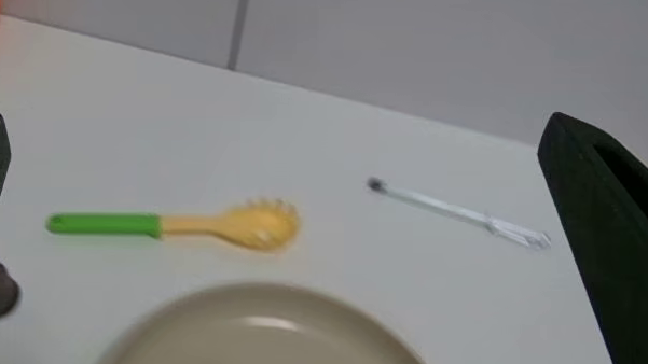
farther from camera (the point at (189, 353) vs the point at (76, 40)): point at (76, 40)
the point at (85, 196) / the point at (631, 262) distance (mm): 443
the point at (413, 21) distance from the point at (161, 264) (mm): 278
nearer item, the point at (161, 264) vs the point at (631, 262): point at (631, 262)
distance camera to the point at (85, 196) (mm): 494
